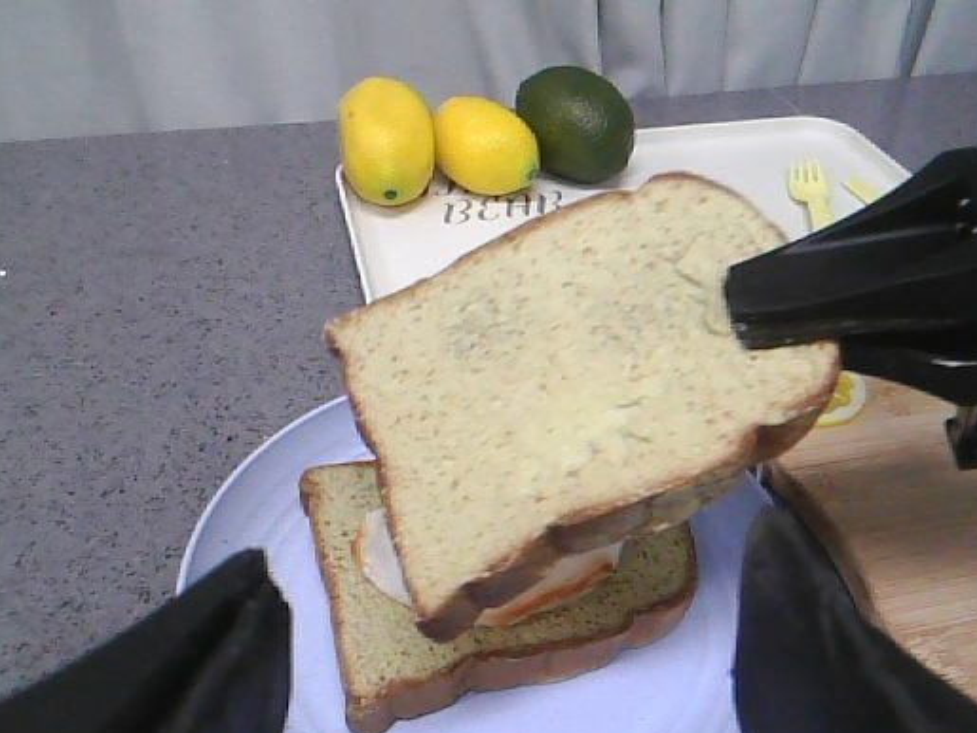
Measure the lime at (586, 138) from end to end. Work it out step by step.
Real span ≈ 7.8 cm
Edge pixels: (554, 67), (605, 179)
Apparent span = √((605 − 554)² + (179 − 67)²) = 123 px
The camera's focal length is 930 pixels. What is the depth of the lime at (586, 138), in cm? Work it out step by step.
Distance = focal length × real span / apparent span = 930 × 7.8 / 123 = 59.0 cm
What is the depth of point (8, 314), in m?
0.50
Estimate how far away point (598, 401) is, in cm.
25.8
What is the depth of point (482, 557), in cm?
24.0
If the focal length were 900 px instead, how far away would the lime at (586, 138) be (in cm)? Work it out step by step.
Distance = focal length × real span / apparent span = 900 × 7.8 / 123 = 57.1 cm
